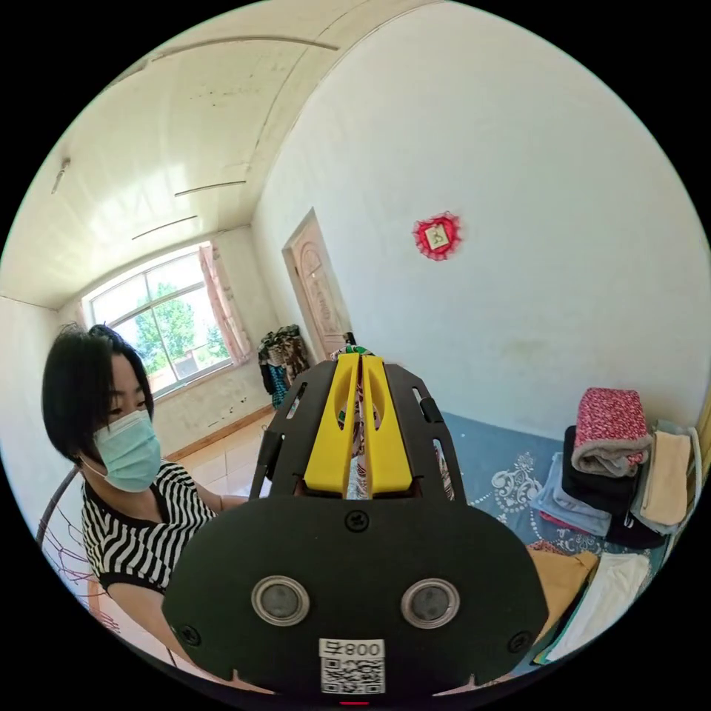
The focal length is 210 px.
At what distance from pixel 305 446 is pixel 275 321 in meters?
4.019

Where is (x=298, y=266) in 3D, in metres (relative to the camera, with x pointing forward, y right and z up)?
(2.540, -0.810, 1.277)

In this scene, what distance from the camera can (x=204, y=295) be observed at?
10.202 ft

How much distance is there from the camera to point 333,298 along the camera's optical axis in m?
2.125

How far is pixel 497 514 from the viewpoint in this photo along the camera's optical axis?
0.615 meters

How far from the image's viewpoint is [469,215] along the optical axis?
75.8 centimetres

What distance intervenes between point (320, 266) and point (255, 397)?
107.91 inches

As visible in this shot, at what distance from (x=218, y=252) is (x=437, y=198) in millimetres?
3815

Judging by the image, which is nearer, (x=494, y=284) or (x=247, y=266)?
(x=494, y=284)

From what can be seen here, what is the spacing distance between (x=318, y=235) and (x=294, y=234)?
515mm

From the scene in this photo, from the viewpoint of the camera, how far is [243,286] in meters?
3.319

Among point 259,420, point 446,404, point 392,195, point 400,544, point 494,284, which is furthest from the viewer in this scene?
point 259,420

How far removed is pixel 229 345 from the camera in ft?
10.533

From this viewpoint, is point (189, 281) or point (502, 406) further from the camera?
point (189, 281)

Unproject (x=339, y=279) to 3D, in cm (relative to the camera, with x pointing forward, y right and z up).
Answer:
(181.0, -17.4, 75.3)

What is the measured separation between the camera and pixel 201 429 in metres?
3.022

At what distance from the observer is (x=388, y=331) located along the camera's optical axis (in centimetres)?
158.0

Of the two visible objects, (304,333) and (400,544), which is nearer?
(400,544)

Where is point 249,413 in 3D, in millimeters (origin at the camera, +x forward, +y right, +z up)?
(3530, -2068, -979)

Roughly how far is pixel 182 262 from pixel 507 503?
16.924 feet

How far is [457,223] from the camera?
82.4 centimetres

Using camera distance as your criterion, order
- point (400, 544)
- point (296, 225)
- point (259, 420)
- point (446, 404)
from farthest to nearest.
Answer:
1. point (259, 420)
2. point (296, 225)
3. point (446, 404)
4. point (400, 544)

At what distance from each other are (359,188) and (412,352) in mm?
1243
